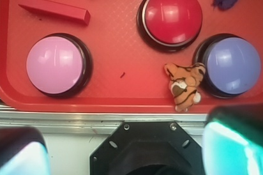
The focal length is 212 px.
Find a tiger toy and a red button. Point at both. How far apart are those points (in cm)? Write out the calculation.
Tiger toy: at (184, 85), depth: about 26.6 cm
Red button: at (170, 16), depth: about 26.6 cm
Gap across the image: about 8.8 cm
Depth gap = 26.6 - 26.6 = 0.0 cm
Straight-line distance = sqrt(gap across the image^2 + depth gap^2) = sqrt(8.8^2 + 0.0^2) = 8.8 cm
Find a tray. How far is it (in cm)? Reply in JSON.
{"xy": [127, 90], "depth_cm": 29.0}
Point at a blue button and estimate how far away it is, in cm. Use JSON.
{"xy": [230, 65], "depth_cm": 26.7}
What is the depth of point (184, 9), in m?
0.267
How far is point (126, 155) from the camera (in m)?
0.240
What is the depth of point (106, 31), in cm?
29.2
